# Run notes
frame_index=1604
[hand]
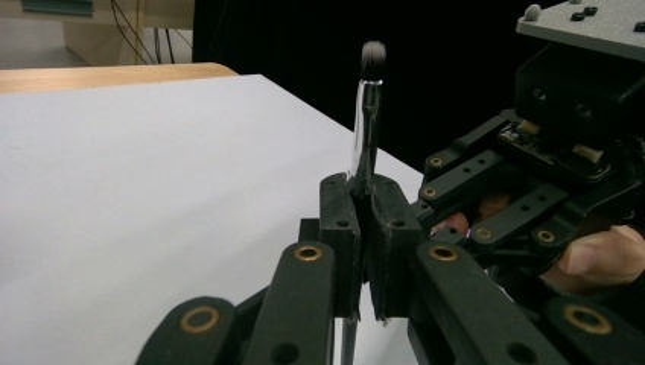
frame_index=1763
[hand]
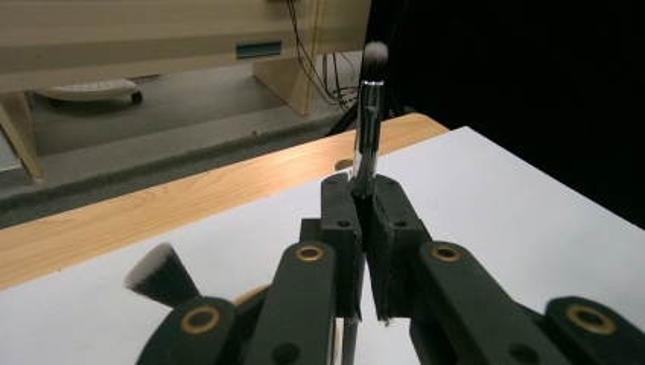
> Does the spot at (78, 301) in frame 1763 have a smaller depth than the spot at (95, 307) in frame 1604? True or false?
false
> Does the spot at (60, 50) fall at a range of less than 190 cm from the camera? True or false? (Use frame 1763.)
true
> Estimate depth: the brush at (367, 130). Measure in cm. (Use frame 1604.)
9 cm
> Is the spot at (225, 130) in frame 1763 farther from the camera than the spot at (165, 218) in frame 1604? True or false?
true
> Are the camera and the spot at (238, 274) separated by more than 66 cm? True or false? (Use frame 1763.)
false
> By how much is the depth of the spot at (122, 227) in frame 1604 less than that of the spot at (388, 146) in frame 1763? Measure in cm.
29 cm
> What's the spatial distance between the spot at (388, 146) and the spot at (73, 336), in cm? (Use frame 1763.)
45 cm
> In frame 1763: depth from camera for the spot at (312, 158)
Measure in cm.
49 cm
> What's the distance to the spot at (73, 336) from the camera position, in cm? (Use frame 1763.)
24 cm
